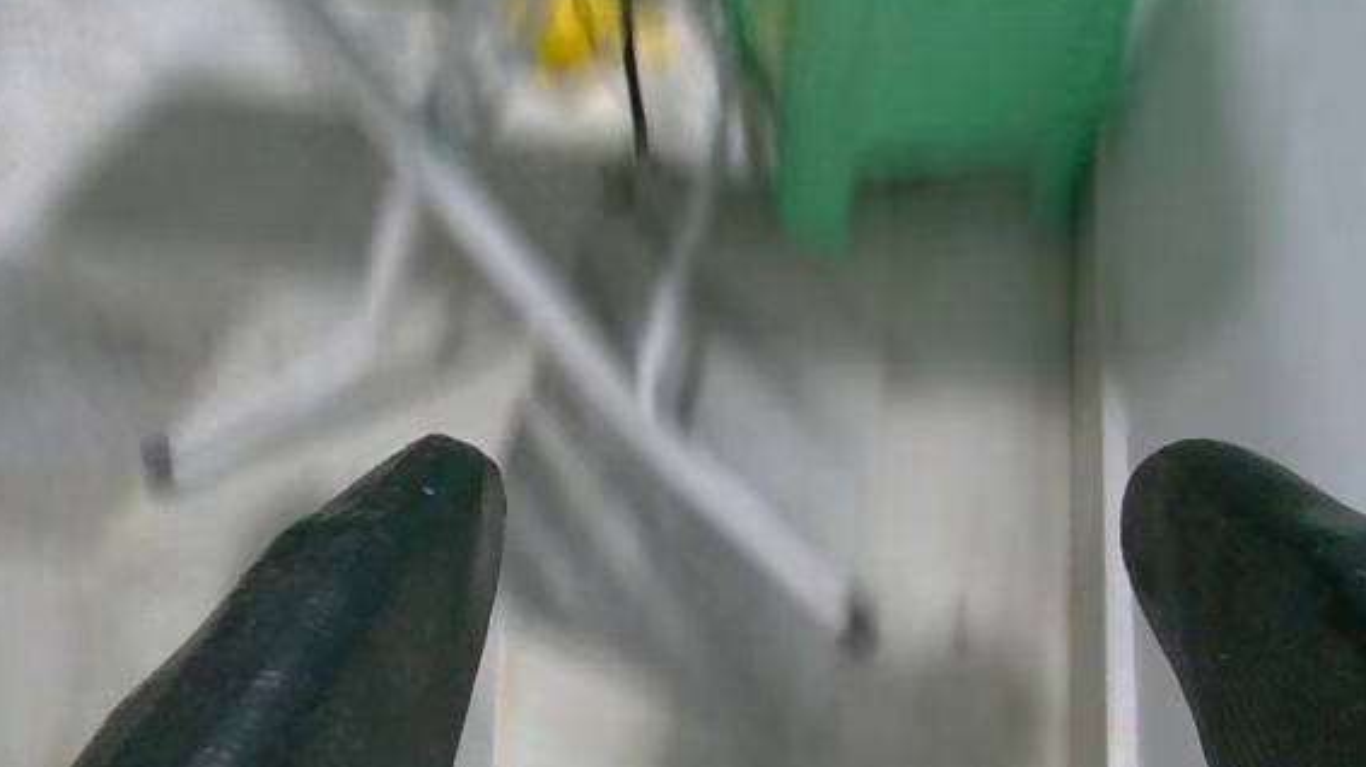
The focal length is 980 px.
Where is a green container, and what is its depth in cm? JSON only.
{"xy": [949, 3], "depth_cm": 83.8}
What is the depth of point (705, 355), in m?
0.91
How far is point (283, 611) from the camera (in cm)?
6.5
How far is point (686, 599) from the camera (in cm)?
78.6
